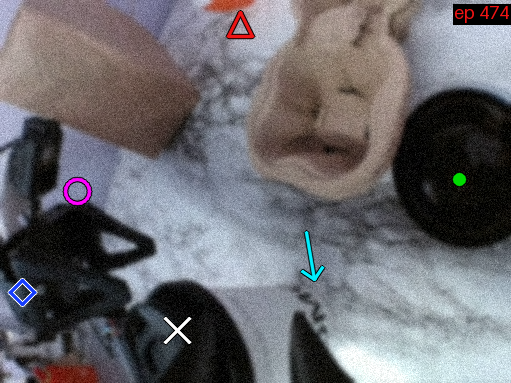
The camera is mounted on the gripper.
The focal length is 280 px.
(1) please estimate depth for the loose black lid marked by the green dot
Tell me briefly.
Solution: Roughly 5.1 inches from the viewpoint.
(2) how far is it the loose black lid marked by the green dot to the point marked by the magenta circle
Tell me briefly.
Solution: About 27.5 inches apart.
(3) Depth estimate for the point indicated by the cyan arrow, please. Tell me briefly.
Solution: Roughly 7.7 inches from the viewpoint.
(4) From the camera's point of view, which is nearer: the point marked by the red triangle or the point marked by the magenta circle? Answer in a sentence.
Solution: The point marked by the red triangle is the nearer one.
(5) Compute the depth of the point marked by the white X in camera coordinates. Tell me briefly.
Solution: 4.0 inches from the camera.
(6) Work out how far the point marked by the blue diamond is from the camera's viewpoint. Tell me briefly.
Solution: Somewhere near 5.1 inches.
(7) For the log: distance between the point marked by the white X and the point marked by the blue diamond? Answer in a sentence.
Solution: I'd say 4.8 inches.
